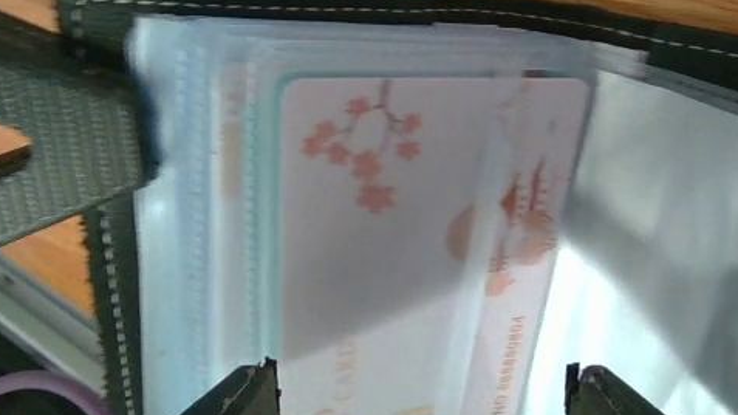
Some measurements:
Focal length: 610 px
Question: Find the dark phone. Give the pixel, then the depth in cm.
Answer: This photo doesn't show any dark phone.

Question: Is there a whitish credit card in view? (Y/N)
Answer: Y

